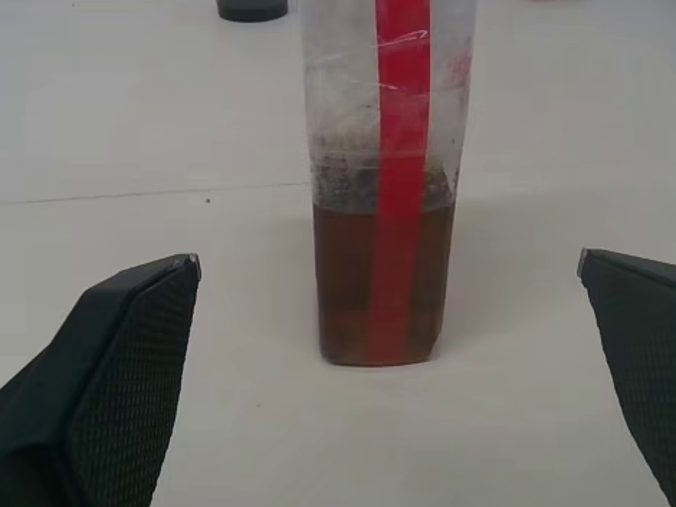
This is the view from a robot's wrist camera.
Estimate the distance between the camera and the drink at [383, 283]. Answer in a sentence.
From the viewpoint of this photo, the drink at [383, 283] is 0.182 m away.
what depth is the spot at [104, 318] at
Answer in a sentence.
The image puts the spot at [104, 318] at a depth of 0.072 m.
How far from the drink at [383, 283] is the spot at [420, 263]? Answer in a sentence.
The distance separating the spot at [420, 263] and the drink at [383, 283] is roughly 0.014 m.
